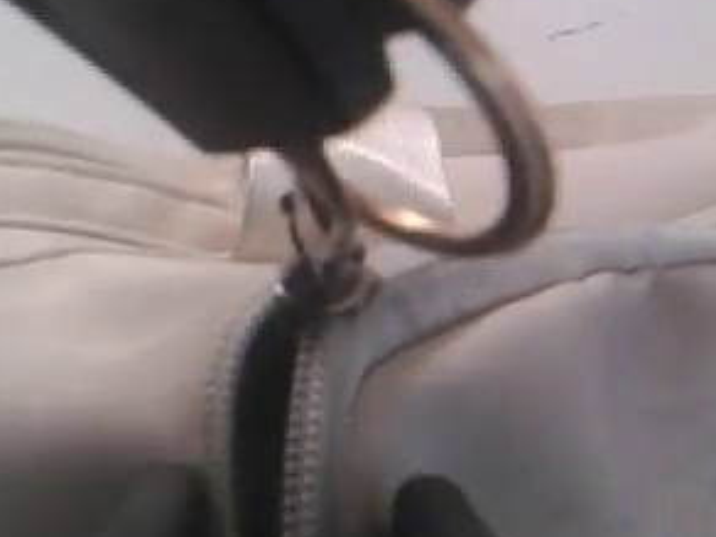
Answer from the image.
### How far back from the lens is the surface at [489, 486], in m? Round it. Tell me briefly.
0.13 m from the camera.

### What is the distance between the camera and the surface at [69, 101], in m? Round it. Tell me briefly.
0.38 m or so.

### What's the range from the camera to the surface at [425, 518], in m? Round it. Tell me briefly.
That's 0.11 m.

### Which one is closer to the lens, the surface at [432, 476] or the surface at [592, 57], in this image? Tell me briefly.
The surface at [432, 476] sits closer.

### How much distance separates the camera from the surface at [646, 77], in m? Round it. Tell me briefly.
Estimated at 0.47 m.

### Distance, the surface at [69, 101] to the surface at [489, 486], in m? Round it. Tell me briefly.
They're about 0.27 m apart.

### Find the distance between the surface at [646, 77] and the surface at [425, 518]. Answer in m. Round it. Tell me briefly.
It's about 0.39 m.

### Taking depth into account, what's the distance between the surface at [432, 476] and the surface at [592, 57], in m? Round it. Tell me briefly.
It comes to 0.37 m.

